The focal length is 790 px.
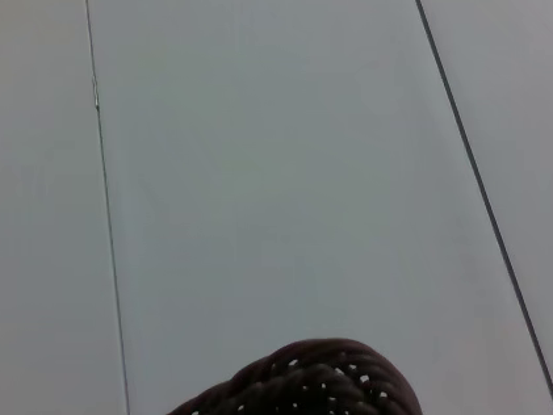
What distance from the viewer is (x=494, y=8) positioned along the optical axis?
0.663 metres

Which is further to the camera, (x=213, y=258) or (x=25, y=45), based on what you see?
(x=25, y=45)

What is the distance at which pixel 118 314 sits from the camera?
82.2 cm

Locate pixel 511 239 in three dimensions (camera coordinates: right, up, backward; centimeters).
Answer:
(17.3, -2.4, -60.4)

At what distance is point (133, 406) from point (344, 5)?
43.7 cm

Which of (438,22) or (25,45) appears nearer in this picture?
(438,22)

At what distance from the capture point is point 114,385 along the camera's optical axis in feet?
2.626

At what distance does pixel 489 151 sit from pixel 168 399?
0.370 meters

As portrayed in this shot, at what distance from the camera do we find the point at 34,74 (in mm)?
1028

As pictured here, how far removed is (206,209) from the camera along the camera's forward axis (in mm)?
789

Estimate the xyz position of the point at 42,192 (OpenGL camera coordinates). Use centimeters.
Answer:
(-28.5, 1.8, -95.5)

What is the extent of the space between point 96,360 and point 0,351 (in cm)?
16.8

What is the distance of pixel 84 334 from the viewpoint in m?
0.847

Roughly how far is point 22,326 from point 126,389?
19.5 centimetres

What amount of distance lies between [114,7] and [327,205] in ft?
1.413

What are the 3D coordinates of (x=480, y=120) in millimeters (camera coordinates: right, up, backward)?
(161, 70, -644)

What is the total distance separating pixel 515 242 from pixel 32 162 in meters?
0.619

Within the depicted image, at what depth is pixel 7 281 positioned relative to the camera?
951 millimetres

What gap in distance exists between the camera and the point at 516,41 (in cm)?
64.3

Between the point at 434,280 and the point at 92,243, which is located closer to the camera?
the point at 434,280

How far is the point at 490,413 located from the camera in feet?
1.903
